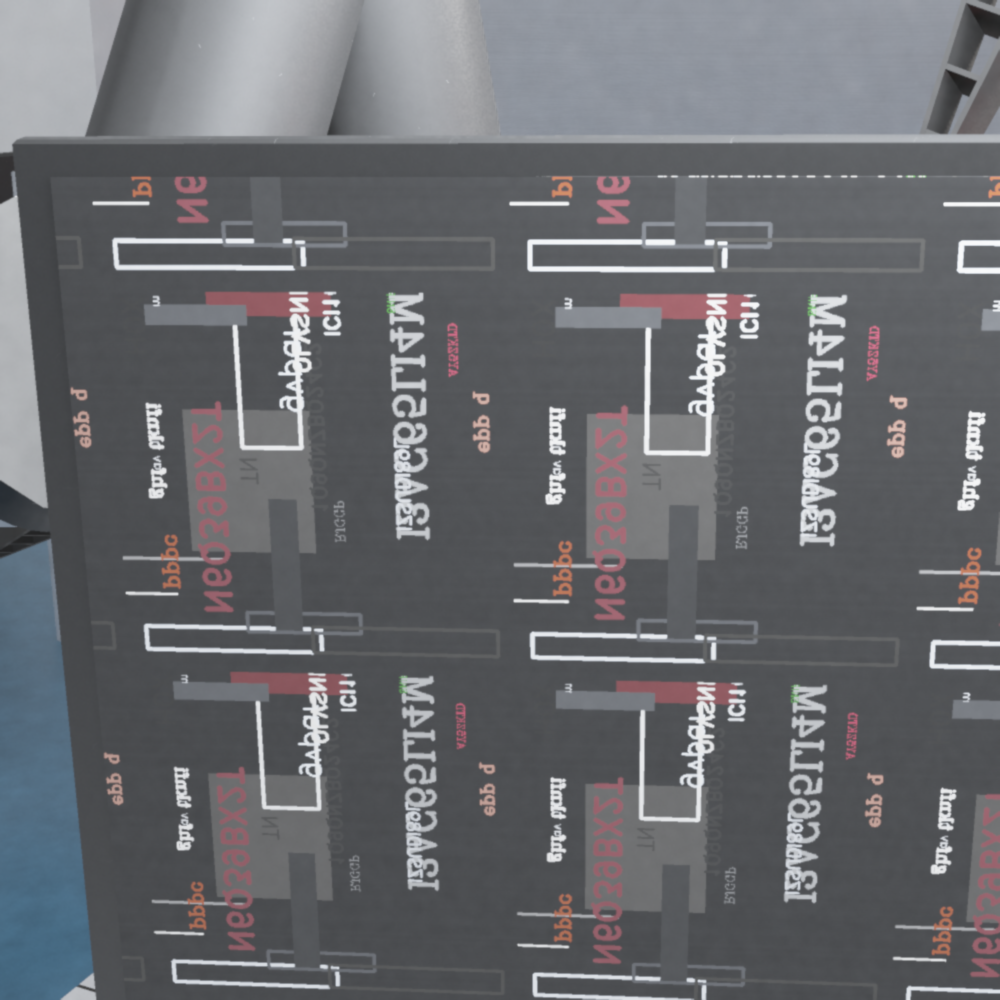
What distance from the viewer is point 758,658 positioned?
1.514 feet

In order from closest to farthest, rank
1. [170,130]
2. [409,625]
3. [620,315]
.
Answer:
[620,315] < [409,625] < [170,130]

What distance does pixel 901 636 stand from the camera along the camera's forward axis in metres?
0.456

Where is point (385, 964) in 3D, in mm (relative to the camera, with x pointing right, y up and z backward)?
(-32, -131, -500)

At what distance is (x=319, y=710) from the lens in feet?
1.564

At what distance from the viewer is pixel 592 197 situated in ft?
1.401

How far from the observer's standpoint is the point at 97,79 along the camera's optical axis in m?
3.531

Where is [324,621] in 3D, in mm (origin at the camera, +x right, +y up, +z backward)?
(-46, -32, -468)

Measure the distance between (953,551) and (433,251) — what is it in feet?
0.495

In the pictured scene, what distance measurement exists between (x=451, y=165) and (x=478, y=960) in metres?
0.221

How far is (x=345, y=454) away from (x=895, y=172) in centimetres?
15.2

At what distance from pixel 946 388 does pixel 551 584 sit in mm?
111

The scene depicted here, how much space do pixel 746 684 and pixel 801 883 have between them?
0.061 m

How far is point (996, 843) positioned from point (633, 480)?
0.140 m

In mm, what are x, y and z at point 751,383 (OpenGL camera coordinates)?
(62, 29, -438)

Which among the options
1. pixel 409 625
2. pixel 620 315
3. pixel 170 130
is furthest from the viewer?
pixel 170 130

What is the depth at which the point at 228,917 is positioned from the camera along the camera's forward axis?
0.500m

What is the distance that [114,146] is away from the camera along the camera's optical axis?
1.422 ft

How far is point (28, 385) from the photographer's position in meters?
0.525

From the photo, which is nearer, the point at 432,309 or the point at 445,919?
the point at 432,309

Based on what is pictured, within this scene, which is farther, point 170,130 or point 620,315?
point 170,130

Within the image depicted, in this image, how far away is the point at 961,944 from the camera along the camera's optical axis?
483mm
